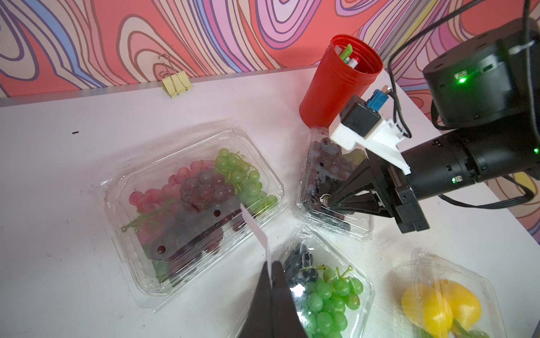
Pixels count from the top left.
[request] Of the spot at pixel (343, 48) and the spot at pixel (260, 326), which lies nearer to the camera?
[reply] The spot at pixel (260, 326)
[request] In this picture, how far from the camera is the spot at pixel (335, 209)?
[reply] ~0.290 m
[request] Is the spot at pixel (337, 283) at less than 0.5 m from the camera?
[reply] Yep
[request] Which object lies further away from the lens, the spot at pixel (204, 38) or the spot at pixel (478, 170)?
[reply] The spot at pixel (204, 38)
[request] So how far away from us is the spot at pixel (365, 298) in this picture?
[reply] ~0.271 m
